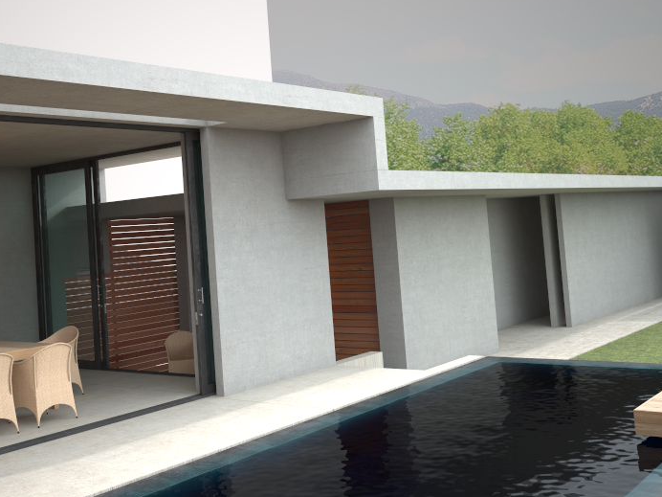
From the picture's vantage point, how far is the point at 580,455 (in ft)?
22.9

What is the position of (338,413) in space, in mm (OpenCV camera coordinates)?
(68, 1709, 9034)

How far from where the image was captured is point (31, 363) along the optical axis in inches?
356

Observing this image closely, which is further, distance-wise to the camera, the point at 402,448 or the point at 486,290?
the point at 486,290

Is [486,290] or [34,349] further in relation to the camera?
[486,290]

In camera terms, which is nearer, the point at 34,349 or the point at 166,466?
the point at 166,466

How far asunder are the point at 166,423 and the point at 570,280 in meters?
12.7

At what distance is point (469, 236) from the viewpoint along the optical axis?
15.6 metres

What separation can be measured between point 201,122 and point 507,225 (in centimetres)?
1187

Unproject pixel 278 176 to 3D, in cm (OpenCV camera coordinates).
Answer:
(-70, -96, 1128)

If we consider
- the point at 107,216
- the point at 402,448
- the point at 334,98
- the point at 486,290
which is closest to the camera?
the point at 402,448

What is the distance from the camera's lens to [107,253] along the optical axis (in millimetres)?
14901

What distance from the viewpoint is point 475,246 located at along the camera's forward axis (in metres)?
15.8

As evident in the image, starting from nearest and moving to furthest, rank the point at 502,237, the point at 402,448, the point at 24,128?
the point at 402,448
the point at 24,128
the point at 502,237

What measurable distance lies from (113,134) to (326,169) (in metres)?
2.75

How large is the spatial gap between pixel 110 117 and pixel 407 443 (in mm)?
4568

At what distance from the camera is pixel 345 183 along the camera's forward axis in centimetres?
1078

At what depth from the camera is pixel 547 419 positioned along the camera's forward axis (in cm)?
824

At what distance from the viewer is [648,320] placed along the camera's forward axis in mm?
19767

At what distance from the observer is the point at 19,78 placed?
6445 millimetres

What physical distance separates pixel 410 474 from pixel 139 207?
25.3ft

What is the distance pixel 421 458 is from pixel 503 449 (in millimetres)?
702

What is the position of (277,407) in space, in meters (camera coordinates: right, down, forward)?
(-0.59, 1.74, 9.47)
